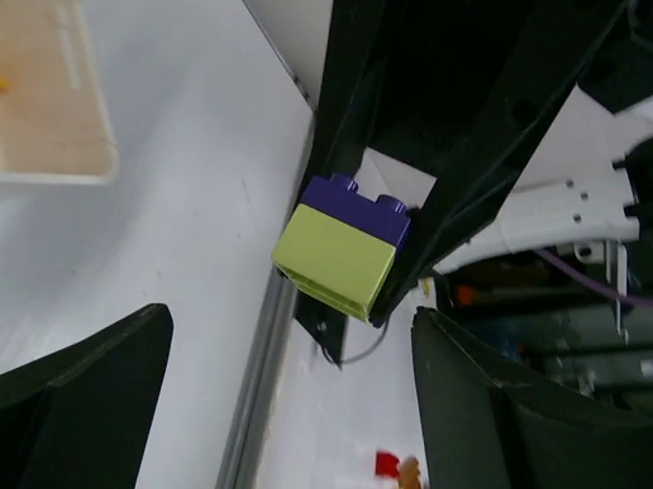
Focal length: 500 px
Say the depth of point 377,25.
[1] 0.056 metres
[2] 0.155 metres
[3] 0.093 metres
[4] 0.258 metres
2
If you measured from the camera, would point 500,316 or point 273,367 be closer?
[1] point 273,367
[2] point 500,316
1
nearer the camera? point 371,356 or point 246,109
[1] point 371,356
[2] point 246,109
2
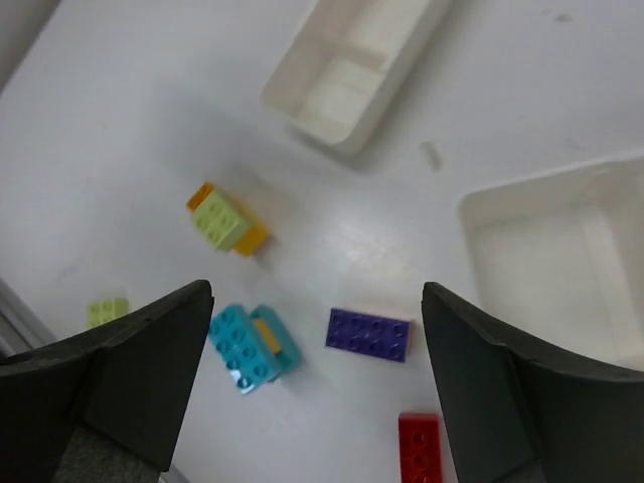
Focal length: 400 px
Say the depth of point 447,175.
[1] 0.177 metres
[2] 0.355 metres
2
If you measured from the camera, would point 277,344 or point 35,221 be closer?
[1] point 35,221
[2] point 277,344
2
nearer the camera? point 291,208 or point 621,222
[1] point 291,208
[2] point 621,222
2
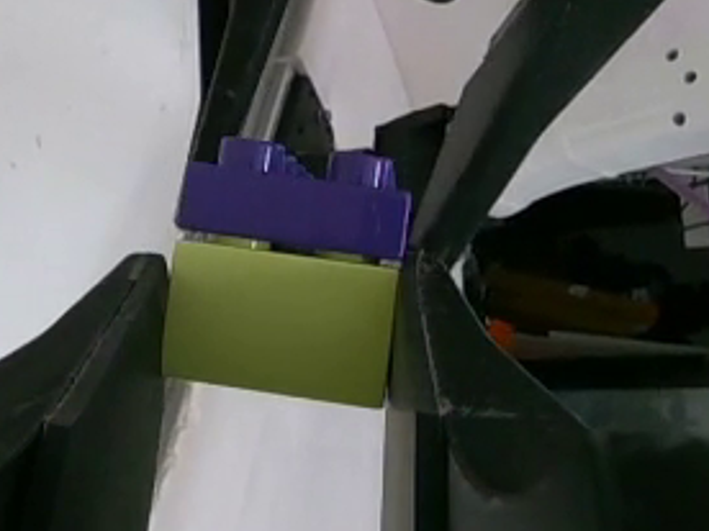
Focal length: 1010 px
Say the depth of point 55,339.
[1] 0.012 metres
[2] 0.052 metres
[3] 0.107 metres
[4] 0.025 metres
3
If you measured from the camera, would point 104,298 or point 630,109 be closer?
[1] point 104,298
[2] point 630,109
1
nearer the camera? point 304,257 or point 612,173
[1] point 612,173
[2] point 304,257
2
